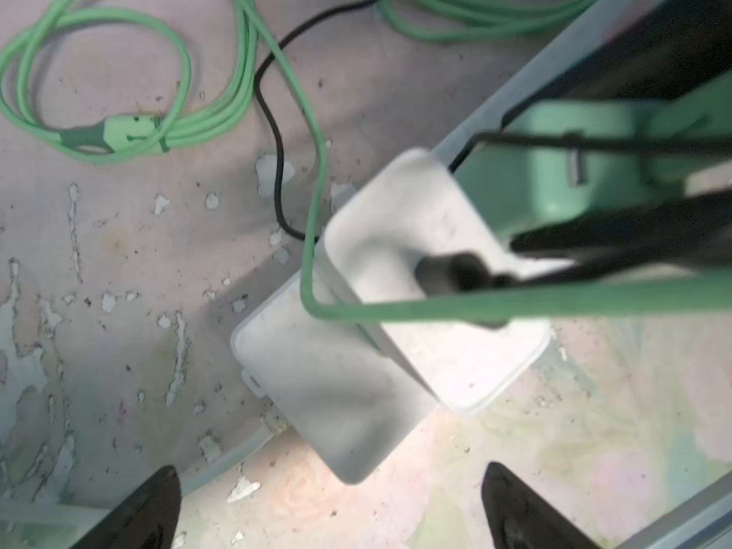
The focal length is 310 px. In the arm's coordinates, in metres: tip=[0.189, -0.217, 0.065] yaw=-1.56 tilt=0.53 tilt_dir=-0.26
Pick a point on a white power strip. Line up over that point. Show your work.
White power strip: pixel (319, 395)
Going straight down, the gripper lands at: (314, 440)
Offset right in the image ≈ 0.002 m
Offset up in the image ≈ 0.017 m
Image right, in the arm's axes = (cos(yaw), sin(yaw)) = (cos(-1.56), sin(-1.56)) = (0.011, -1.000)
Image up, in the arm's axes = (-sin(yaw), cos(yaw)) = (1.000, 0.011)
Move = offset right · image right + offset up · image up = 0.002 · (0.011, -1.000) + 0.017 · (1.000, 0.011) = (0.017, -0.002) m
Target = tip + move = (0.189, -0.217) + (0.017, -0.002) = (0.206, -0.219) m
Distance to move = √(0.017² + (-0.002)²) = 0.017 m
Already lined up (within 0.02 m)? 0.017 < 0.02, so yes
